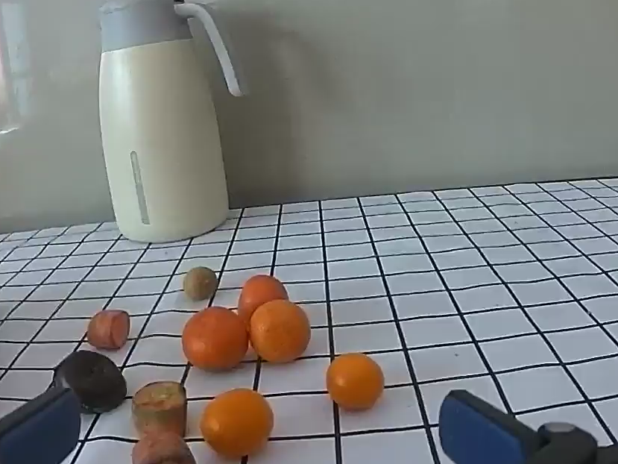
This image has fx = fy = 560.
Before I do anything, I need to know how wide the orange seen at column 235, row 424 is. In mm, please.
around 36mm

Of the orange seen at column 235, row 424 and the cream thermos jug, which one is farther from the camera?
the cream thermos jug

